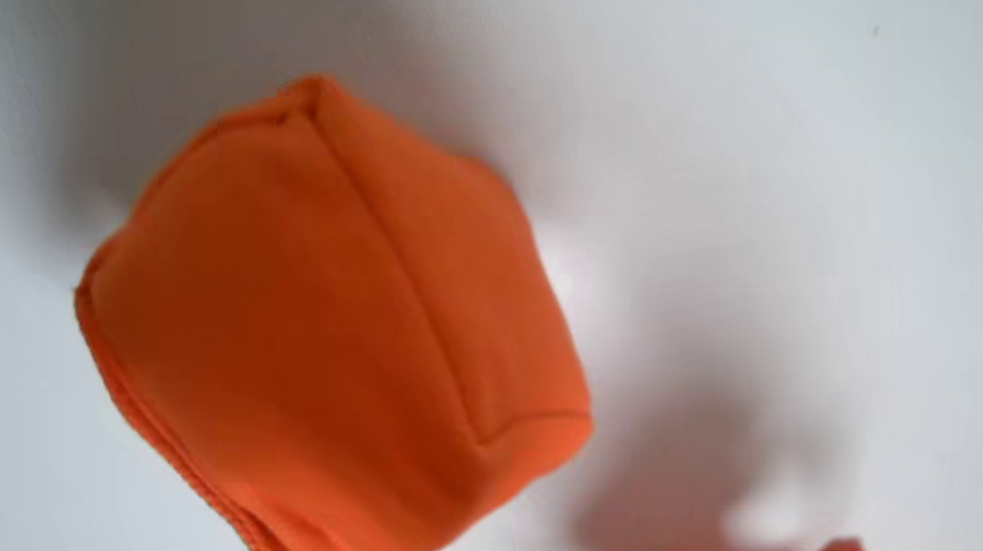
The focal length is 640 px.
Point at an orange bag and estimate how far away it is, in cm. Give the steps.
Pixel: (321, 317)
Opposite edges: (201, 135), (469, 521)
Size in pixels = sqrt((469 - 201)^2 + (521 - 135)^2) = 470 px
Real size: about 6.5 cm
Depth = focal length * real size / size in pixels = 640 * 6.5 / 470 = 8.9 cm
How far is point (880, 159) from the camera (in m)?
0.134
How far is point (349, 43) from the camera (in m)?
0.113
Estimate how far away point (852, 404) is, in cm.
16.3
